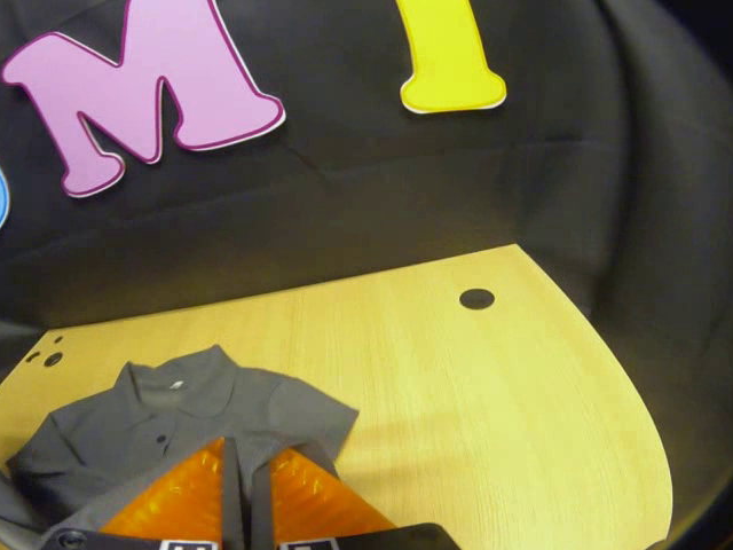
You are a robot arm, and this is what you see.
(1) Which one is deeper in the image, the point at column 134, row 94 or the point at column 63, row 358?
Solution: The point at column 63, row 358 lies farther out.
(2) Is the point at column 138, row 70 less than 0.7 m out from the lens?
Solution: yes
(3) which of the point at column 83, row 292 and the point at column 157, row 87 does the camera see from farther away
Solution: The point at column 83, row 292 sits farther back.
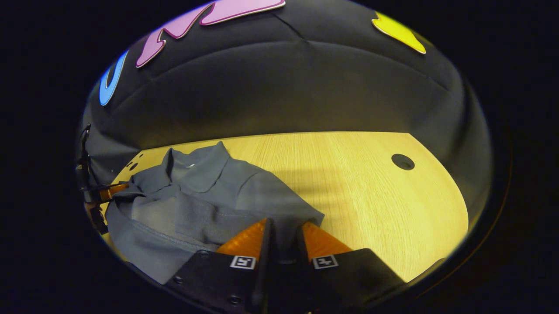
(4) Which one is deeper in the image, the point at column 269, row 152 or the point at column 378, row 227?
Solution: The point at column 269, row 152 lies farther out.
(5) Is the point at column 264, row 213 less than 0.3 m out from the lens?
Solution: yes
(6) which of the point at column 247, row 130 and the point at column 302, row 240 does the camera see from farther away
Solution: The point at column 247, row 130 sits farther back.
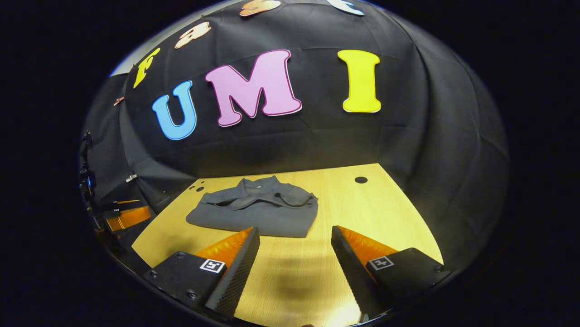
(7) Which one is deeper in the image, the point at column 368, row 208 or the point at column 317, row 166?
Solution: The point at column 317, row 166 lies farther out.
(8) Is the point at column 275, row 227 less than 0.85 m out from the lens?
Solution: yes
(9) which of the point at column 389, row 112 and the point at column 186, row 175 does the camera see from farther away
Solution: The point at column 186, row 175 sits farther back.
